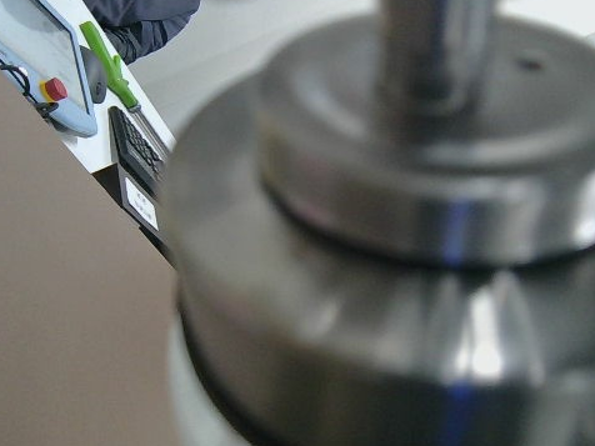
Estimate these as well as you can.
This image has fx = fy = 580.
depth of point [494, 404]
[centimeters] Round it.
approximately 18 cm
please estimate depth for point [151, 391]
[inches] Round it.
approximately 22 in
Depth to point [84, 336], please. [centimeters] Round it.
approximately 50 cm
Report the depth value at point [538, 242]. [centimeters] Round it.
approximately 21 cm
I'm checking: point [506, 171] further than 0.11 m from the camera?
yes
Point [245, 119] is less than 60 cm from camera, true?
yes
